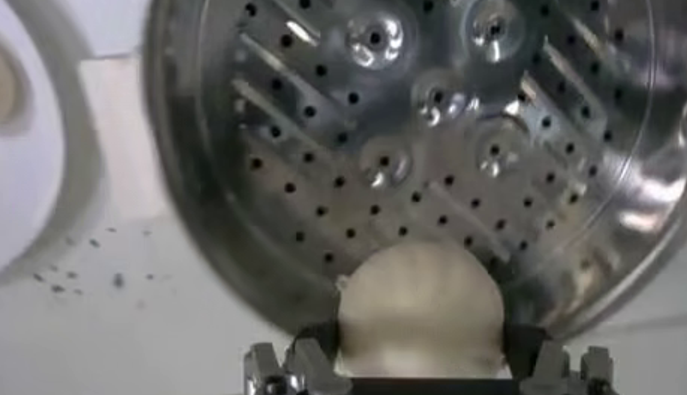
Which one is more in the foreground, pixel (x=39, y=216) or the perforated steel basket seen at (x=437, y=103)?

Pretty sure it's the perforated steel basket seen at (x=437, y=103).

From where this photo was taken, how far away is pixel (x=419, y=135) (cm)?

It's about 29.8 cm away.

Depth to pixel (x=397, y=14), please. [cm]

Pixel (x=397, y=14) sits about 27.7 cm away.

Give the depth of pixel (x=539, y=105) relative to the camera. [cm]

Around 29.4 cm.

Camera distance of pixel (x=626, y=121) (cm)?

Pixel (x=626, y=121) sits about 29.5 cm away.

